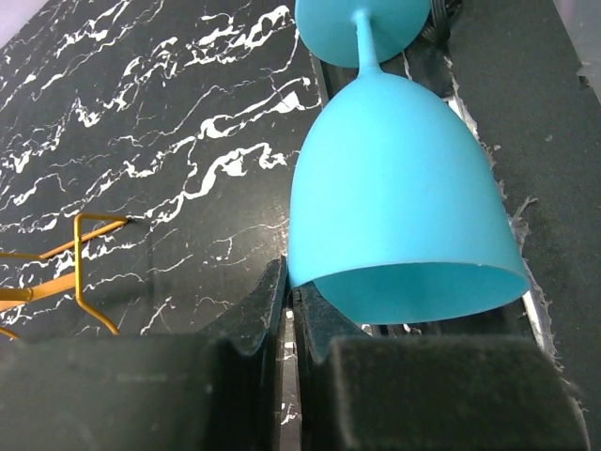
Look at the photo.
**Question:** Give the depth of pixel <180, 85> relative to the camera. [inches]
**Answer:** 13 inches.

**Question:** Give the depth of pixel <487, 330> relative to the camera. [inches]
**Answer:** 7 inches.

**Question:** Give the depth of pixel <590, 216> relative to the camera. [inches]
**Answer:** 7 inches.

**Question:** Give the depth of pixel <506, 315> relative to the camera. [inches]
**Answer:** 7 inches.

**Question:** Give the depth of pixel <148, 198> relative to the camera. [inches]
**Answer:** 13 inches.

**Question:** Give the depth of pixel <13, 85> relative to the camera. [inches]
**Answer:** 21 inches.

